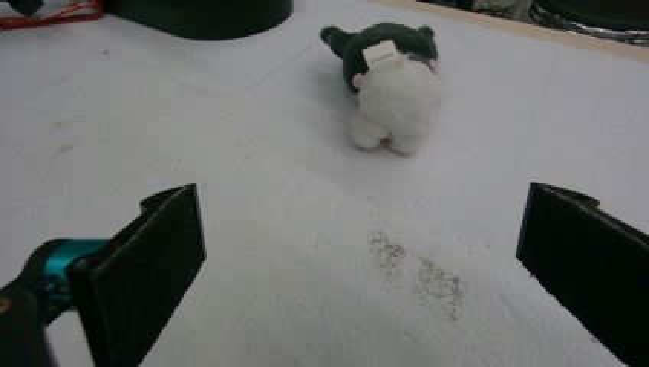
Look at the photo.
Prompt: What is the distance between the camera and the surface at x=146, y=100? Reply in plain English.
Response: The camera is separated from the surface at x=146, y=100 by 264mm.

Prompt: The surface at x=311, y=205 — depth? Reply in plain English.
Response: By my estimate, the surface at x=311, y=205 is 190mm from the camera.

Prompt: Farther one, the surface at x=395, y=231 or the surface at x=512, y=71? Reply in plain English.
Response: Checking the surface at x=395, y=231 against the surface at x=512, y=71, the farther from the camera turns out to be the surface at x=512, y=71.

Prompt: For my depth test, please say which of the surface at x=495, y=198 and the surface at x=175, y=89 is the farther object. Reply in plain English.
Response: From the camera's viewpoint, the farther of the surface at x=495, y=198 and the surface at x=175, y=89 is the surface at x=175, y=89.

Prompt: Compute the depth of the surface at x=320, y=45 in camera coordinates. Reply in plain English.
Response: Along the camera's viewing axis, the surface at x=320, y=45 is 321mm out.

